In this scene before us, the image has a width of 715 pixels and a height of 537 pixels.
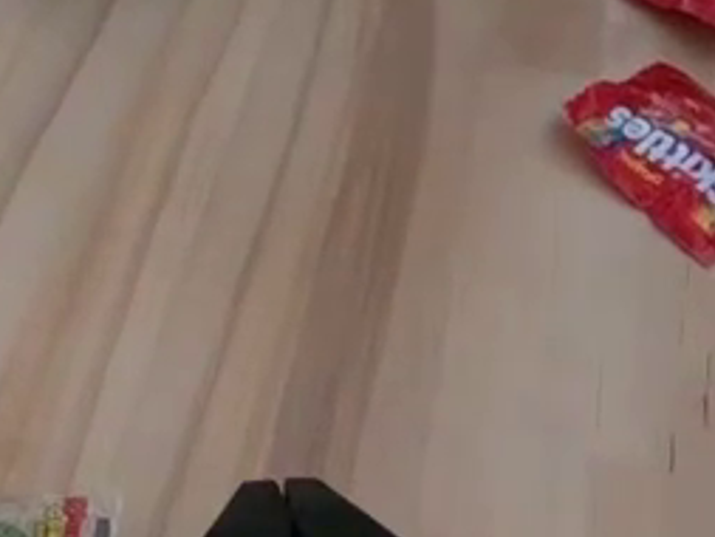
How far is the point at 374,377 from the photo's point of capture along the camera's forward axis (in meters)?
0.299

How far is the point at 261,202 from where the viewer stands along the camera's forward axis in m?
0.341

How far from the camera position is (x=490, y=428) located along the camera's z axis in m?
0.293

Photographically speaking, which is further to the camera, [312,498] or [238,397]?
[238,397]

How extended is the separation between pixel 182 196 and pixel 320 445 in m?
0.113

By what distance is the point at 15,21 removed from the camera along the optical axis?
1.284 feet

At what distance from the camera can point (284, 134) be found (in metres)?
0.365

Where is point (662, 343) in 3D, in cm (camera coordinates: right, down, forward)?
(9.8, 2.6, 32.2)

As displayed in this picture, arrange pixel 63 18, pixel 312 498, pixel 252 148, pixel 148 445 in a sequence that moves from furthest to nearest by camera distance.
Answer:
1. pixel 63 18
2. pixel 252 148
3. pixel 148 445
4. pixel 312 498

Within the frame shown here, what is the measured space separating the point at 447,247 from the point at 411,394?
64 mm

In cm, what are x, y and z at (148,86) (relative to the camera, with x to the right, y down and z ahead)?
(-8.6, -7.4, 37.4)

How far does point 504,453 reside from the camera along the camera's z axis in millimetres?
288

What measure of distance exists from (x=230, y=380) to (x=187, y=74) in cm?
14.9

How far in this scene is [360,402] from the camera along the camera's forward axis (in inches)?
11.52

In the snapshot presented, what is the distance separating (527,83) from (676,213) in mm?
83

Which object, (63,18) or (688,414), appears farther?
(63,18)

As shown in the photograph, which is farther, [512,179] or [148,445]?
[512,179]

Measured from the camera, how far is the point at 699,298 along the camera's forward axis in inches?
13.25

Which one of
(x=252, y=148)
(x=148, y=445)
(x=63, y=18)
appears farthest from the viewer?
(x=63, y=18)

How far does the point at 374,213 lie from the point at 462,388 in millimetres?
77

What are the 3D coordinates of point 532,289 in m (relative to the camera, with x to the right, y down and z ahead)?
(0.058, 0.008, 0.330)

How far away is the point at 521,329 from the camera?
31.9 cm

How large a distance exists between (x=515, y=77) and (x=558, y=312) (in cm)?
11.8
